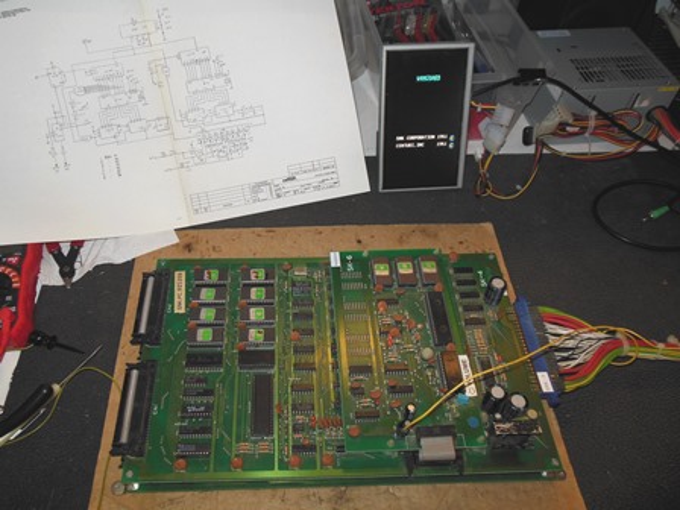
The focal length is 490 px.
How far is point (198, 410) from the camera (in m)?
0.418
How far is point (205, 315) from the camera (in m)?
0.461
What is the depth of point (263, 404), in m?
0.414
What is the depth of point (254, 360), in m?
0.438
